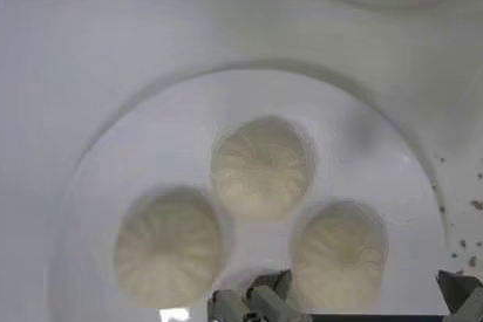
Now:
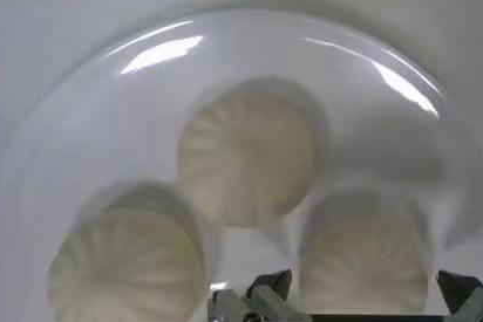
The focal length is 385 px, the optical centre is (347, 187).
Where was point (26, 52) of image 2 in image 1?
[96, 86]
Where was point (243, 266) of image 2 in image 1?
[251, 252]
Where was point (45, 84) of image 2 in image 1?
[108, 110]
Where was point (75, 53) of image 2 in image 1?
[133, 89]
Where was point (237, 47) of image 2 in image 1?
[256, 94]
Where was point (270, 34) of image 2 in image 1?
[279, 87]
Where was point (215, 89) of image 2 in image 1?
[237, 122]
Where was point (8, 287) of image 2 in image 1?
[76, 258]
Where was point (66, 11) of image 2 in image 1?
[128, 58]
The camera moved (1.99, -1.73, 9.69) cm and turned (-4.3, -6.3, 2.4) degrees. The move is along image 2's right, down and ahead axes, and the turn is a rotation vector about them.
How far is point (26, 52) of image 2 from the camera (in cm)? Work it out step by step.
In image 1: (96, 86)
Lens distortion: small
Corrected for the turn = (96, 86) rotated by (4.3, 6.3, -2.4) degrees = (144, 71)
Shift in x = 144 − 26 = 118 px
Pixels from centre = 144 − 347 = -203 px
Depth = (focal length × move right − pixels from centre × move ahead) / shift = (385 × 1.99 − (-203) × 9.69) / 118 = (766.15 − (-1967.07)) / 118 = 2733.22 / 118 = 23.2 cm
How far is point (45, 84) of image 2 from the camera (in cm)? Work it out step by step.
In image 1: (108, 110)
Lens distortion: small
Corrected for the turn = (108, 110) rotated by (4.3, 6.3, -2.4) degrees = (156, 94)
Shift in x = 156 − 45 = 111 px
Pixels from centre = 156 − 347 = -191 px
Depth = (focal length × move right − pixels from centre × move ahead) / shift = (385 × 1.99 − (-191) × 9.69) / 111 = (766.15 − (-1850.79)) / 111 = 2616.94 / 111 = 23.6 cm
